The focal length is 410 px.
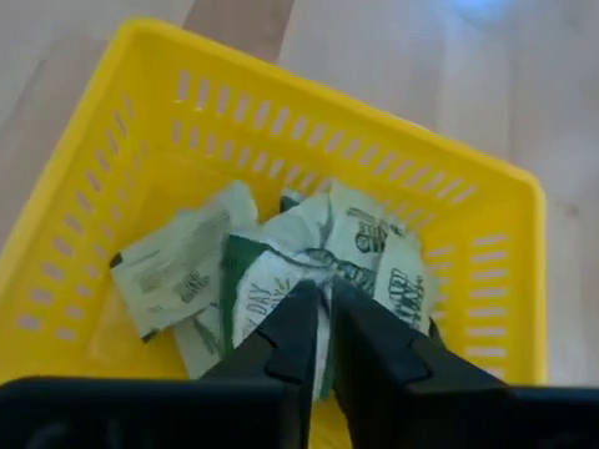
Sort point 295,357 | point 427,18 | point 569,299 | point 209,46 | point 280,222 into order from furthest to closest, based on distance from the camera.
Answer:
point 427,18 → point 569,299 → point 280,222 → point 209,46 → point 295,357

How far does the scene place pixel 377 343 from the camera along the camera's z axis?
7.1 centimetres

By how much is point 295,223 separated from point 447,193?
2.46 inches

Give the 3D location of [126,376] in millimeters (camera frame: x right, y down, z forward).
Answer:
(-59, 52, 133)

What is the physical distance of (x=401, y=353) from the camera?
0.222 feet

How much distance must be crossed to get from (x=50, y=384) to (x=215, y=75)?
114 millimetres

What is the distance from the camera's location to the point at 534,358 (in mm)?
127

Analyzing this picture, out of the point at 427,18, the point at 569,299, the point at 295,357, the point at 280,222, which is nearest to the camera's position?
the point at 295,357

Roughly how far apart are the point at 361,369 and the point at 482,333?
88 millimetres

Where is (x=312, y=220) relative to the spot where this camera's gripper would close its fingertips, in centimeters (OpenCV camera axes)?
(0.2, -2.2, 3.9)

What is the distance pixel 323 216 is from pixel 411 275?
41 mm

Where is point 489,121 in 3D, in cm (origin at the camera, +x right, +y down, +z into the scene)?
(10.8, -5.9, 23.8)

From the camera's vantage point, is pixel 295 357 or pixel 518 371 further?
pixel 518 371

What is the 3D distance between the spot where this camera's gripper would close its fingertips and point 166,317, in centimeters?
5.4

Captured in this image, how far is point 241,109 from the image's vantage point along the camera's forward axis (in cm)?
13.9

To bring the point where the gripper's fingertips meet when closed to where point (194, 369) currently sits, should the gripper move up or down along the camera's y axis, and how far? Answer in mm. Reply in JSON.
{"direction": "down", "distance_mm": 30}

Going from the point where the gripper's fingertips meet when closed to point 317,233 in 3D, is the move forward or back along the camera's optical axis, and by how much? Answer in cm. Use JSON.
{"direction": "forward", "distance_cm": 3.8}

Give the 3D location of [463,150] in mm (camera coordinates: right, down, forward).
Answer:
(57, -26, 145)

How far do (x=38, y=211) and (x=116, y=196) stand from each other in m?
0.042

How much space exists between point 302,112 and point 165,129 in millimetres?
54

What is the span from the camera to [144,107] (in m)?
0.136

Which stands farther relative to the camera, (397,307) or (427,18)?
(427,18)

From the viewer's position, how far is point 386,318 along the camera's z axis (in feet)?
0.270

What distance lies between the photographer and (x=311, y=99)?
5.19 inches

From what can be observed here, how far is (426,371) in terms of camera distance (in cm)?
6.2

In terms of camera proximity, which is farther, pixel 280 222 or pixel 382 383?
pixel 280 222

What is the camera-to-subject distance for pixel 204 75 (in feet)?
0.424
